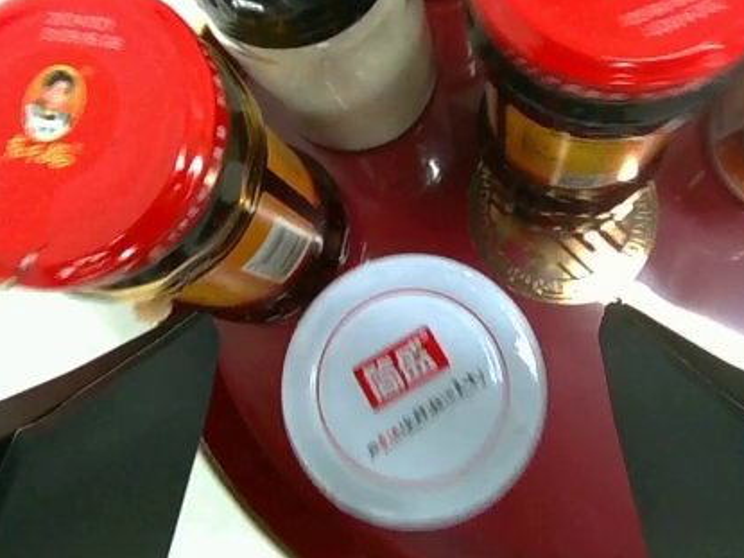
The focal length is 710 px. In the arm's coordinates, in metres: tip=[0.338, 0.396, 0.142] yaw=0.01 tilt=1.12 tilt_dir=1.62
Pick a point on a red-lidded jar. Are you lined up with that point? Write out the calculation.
Red-lidded jar: pixel (97, 156)
Where the gripper would land if it went straight down: (414, 333)
Error right in the picture ~ -0.056 m
Error up in the picture ~ 0.031 m
Picture right, in the arm's axes = (cos(yaw), sin(yaw)) = (cos(0.01), sin(0.01)) = (1.000, 0.010)
Picture up, in the arm's axes = (-sin(yaw), cos(yaw)) = (-0.010, 1.000)
Move = error right * picture right + error up * picture up = -0.056 * (1.000, 0.010) + 0.031 * (-0.010, 1.000) = (-0.056, 0.030) m
Goal = tip + move = (0.338, 0.396) + (-0.056, 0.030) = (0.282, 0.426) m
Distance to move = sqrt((-0.056)**2 + 0.030**2) = 0.064 m
Lined up (within 0.02 m)? 0.064 >= 0.02, so no
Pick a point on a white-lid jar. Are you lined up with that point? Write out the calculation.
White-lid jar: pixel (413, 366)
Where the gripper would land if it went straight down: (414, 333)
Error right in the picture ~ 0.000 m
Error up in the picture ~ -0.008 m
Picture right, in the arm's axes = (cos(yaw), sin(yaw)) = (cos(0.01), sin(0.01)) = (1.000, 0.010)
Picture up, in the arm's axes = (-sin(yaw), cos(yaw)) = (-0.010, 1.000)
Move = error right * picture right + error up * picture up = 0.000 * (1.000, 0.010) + (-0.008) * (-0.010, 1.000) = (0.000, -0.008) m
Goal = tip + move = (0.338, 0.396) + (0.000, -0.008) = (0.338, 0.388) m
Distance to move = sqrt(0.000**2 + (-0.008)**2) = 0.008 m
Lined up (within 0.02 m)? 0.008 < 0.02, so yes
